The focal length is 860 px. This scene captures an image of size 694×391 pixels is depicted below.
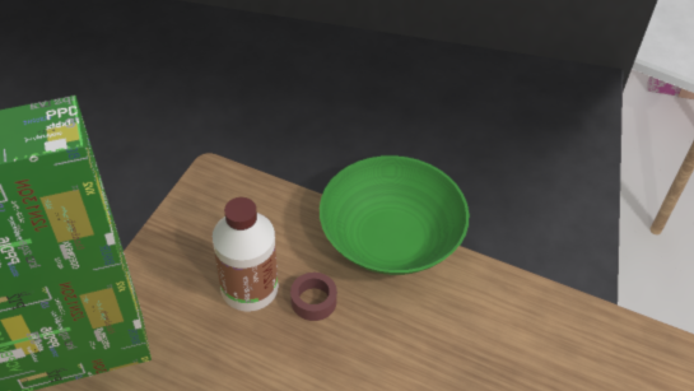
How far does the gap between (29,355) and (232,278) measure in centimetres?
19.8

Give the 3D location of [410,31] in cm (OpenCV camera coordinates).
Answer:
(8.5, -21.9, 115.5)

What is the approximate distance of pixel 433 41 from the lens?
45.51 inches

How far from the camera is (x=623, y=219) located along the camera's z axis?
6.806ft

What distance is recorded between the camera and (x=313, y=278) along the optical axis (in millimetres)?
882

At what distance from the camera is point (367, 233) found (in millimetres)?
940

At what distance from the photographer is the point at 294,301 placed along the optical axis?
86.4 centimetres

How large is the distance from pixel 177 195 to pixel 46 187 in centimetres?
35.5

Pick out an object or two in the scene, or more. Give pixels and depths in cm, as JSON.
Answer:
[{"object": "bottle", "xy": [246, 256], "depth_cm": 80.7}, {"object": "bowl", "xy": [394, 214], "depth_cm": 95.8}]

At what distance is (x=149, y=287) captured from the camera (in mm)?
893

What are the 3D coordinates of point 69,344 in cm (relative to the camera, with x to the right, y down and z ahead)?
(-25.3, 13.6, 77.4)

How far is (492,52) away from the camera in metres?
1.144

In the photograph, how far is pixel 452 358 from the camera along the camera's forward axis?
2.782ft
